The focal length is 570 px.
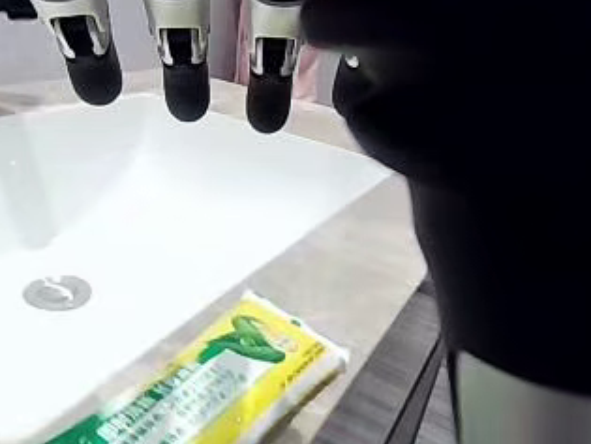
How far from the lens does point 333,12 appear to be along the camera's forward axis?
0.202 ft

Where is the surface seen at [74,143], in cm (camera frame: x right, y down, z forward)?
(-22.9, -8.0, 56.6)

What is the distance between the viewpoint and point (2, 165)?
1.586 feet

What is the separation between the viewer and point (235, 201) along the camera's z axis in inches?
25.30

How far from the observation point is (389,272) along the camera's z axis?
338mm

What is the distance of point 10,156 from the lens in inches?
19.32

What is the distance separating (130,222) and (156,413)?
431 mm

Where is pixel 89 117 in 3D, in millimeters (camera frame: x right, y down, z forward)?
(-220, -111, 582)

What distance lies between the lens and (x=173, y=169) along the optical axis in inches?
26.38

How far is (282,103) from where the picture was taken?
16.5cm

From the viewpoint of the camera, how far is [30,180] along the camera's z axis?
19.90 inches

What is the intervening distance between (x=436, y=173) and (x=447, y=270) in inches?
0.42

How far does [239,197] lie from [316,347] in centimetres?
42.6

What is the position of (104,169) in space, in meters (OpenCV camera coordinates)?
(-0.210, -0.057, 0.607)

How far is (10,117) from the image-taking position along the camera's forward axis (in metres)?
0.499

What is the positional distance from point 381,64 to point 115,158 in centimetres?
60.5

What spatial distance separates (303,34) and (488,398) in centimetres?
4.6
